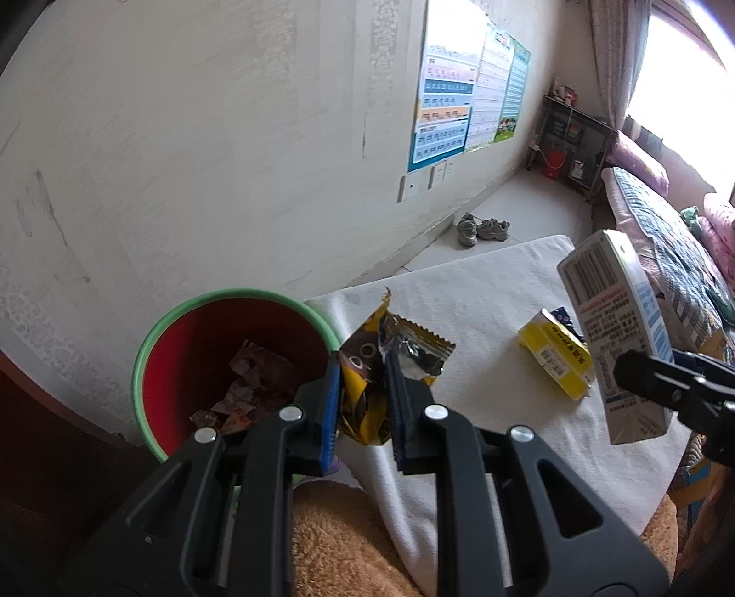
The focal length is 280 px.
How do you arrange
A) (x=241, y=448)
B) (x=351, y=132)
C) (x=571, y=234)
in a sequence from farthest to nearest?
(x=571, y=234), (x=351, y=132), (x=241, y=448)

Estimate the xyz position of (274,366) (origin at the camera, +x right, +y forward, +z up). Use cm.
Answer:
(-13.8, 40.1, -11.6)

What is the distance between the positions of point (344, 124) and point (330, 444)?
0.567 m

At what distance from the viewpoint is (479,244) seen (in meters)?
1.196

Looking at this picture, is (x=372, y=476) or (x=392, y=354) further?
(x=372, y=476)

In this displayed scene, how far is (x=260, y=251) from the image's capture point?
0.524 m

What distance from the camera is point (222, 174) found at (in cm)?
37.2

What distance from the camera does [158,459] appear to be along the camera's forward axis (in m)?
0.181

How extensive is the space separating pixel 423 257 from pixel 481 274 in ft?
2.345

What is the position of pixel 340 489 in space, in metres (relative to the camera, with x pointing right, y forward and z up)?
(-0.024, 0.227, -0.195)

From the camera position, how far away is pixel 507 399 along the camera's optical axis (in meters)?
0.273

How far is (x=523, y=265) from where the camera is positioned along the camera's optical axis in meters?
0.432

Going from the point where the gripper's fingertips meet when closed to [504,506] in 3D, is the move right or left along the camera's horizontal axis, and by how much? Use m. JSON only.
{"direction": "right", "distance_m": 0.036}

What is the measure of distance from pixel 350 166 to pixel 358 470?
1.858ft

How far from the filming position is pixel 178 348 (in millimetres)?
304

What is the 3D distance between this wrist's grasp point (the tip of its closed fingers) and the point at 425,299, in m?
0.253

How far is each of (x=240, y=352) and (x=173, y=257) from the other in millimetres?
190

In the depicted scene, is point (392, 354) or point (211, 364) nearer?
point (392, 354)

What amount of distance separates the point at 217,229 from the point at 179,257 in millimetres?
80

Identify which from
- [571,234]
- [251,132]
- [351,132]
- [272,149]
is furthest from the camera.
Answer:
[571,234]

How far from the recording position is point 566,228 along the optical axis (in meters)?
1.424

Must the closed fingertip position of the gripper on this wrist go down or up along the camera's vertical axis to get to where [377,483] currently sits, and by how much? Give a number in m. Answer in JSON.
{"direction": "down", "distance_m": 0.137}

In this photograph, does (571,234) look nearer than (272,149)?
No

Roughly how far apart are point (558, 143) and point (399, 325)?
2738 mm

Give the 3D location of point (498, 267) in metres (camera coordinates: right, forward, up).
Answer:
(0.215, 0.424, 0.037)

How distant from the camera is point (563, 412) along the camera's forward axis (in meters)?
0.257

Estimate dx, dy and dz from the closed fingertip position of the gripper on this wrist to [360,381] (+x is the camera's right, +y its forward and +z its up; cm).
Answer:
(-0.2, -2.3, -0.1)
